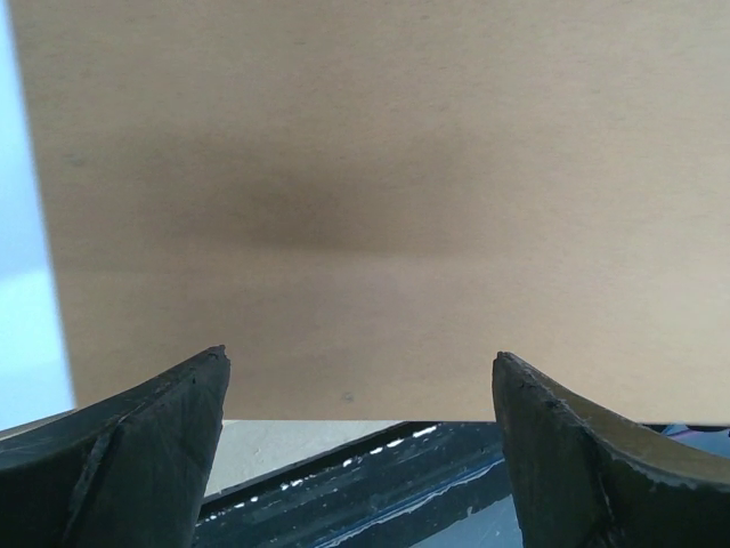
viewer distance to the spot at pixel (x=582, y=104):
18 cm.
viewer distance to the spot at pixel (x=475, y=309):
21 cm.
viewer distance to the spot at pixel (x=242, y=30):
16 cm.
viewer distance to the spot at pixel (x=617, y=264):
21 cm.
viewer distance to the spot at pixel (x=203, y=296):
19 cm.
